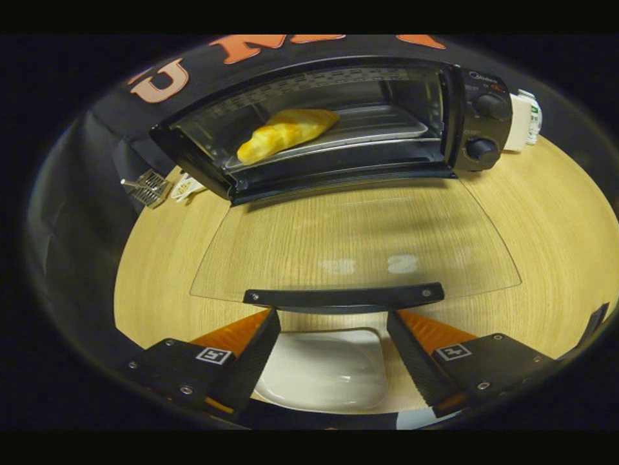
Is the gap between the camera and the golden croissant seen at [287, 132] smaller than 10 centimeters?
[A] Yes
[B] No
[B] No
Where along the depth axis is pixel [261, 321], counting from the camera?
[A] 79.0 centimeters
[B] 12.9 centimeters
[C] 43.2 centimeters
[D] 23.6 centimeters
[B] 12.9 centimeters
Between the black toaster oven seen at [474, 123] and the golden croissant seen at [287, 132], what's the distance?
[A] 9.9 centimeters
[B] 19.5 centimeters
[B] 19.5 centimeters
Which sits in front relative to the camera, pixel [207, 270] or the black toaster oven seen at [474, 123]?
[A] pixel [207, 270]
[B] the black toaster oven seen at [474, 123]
[B] the black toaster oven seen at [474, 123]
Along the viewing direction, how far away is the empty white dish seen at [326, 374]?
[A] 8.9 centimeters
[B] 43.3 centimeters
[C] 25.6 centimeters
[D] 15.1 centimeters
[D] 15.1 centimeters
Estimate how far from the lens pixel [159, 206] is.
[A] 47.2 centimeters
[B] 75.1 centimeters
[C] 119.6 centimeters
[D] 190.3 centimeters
[A] 47.2 centimeters
